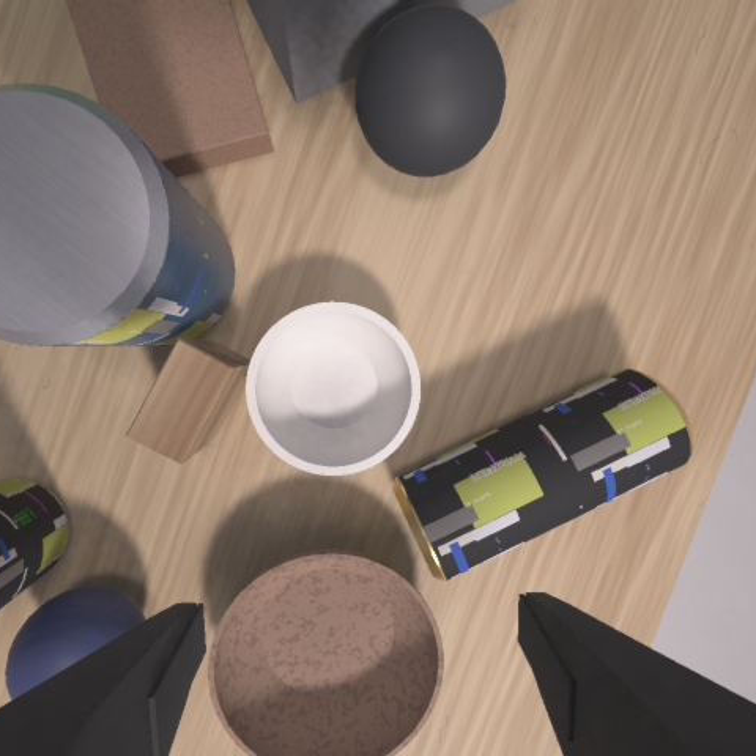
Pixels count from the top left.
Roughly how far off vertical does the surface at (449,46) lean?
83 degrees
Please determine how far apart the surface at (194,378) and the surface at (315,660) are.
169 millimetres
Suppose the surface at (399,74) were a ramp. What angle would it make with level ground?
35 degrees
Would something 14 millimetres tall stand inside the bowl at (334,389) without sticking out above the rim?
yes
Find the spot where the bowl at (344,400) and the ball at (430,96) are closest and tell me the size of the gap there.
64 millimetres
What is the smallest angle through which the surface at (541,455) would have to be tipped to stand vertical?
56 degrees
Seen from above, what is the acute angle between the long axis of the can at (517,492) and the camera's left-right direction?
25 degrees
